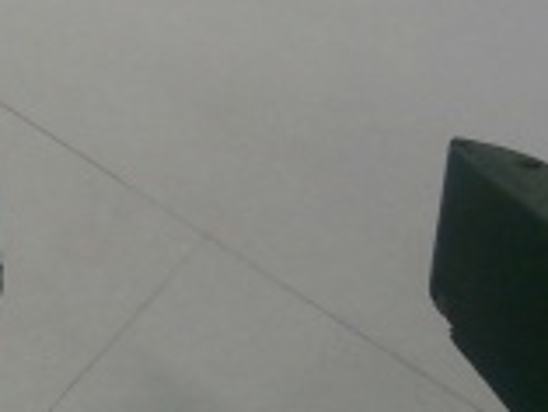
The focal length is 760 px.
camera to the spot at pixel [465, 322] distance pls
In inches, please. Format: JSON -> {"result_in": 3.9}
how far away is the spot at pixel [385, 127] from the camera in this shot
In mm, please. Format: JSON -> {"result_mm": 208}
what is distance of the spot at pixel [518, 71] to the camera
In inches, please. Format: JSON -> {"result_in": 8.7}
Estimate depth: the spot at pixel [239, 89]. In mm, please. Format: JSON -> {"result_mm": 213}
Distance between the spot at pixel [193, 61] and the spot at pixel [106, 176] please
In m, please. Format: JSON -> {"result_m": 0.047}
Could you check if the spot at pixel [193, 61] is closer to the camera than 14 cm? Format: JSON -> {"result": false}
